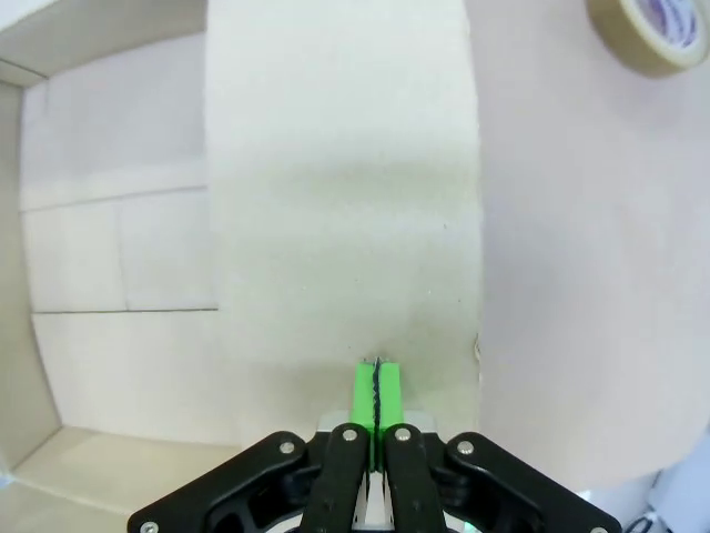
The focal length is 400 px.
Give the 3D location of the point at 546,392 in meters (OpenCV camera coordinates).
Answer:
(0.157, 0.099, 0.308)

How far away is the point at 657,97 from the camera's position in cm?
26.1

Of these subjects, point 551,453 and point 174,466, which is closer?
point 174,466

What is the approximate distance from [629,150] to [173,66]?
0.373 meters

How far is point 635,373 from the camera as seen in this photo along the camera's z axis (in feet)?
1.002

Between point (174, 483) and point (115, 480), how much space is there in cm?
5.5

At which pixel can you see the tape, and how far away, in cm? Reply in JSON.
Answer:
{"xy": [655, 33], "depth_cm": 20.9}

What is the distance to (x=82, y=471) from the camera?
0.256 metres

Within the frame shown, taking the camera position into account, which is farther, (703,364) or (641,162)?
(703,364)

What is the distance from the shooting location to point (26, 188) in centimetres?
27.4

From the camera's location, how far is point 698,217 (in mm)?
279

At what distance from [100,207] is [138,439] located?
21.1 cm

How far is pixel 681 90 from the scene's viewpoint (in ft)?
0.847

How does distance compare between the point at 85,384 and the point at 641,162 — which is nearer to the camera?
the point at 641,162

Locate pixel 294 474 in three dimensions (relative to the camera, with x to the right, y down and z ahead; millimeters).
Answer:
(-17, 50, 92)

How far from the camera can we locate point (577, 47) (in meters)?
0.257

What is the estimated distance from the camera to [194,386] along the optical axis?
304 mm

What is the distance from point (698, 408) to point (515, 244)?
0.311 metres
